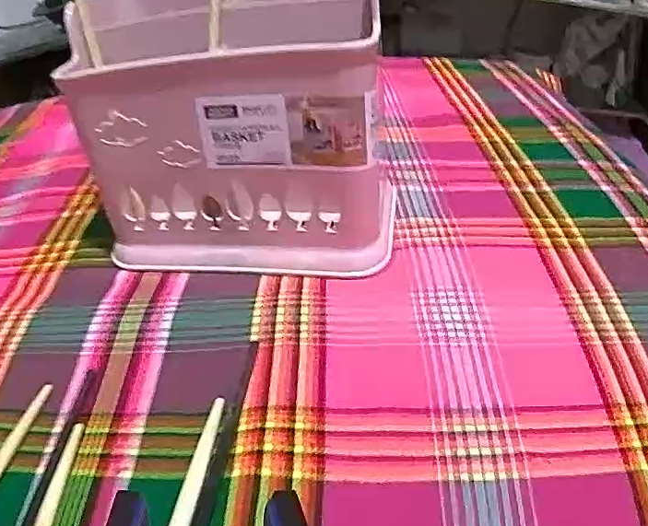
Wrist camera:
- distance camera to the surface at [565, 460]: 7.1 in
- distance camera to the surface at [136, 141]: 9.7 in
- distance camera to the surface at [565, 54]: 52.2 in
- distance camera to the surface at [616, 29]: 48.6 in
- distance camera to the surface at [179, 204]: 10.5 in
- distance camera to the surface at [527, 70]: 22.6 in
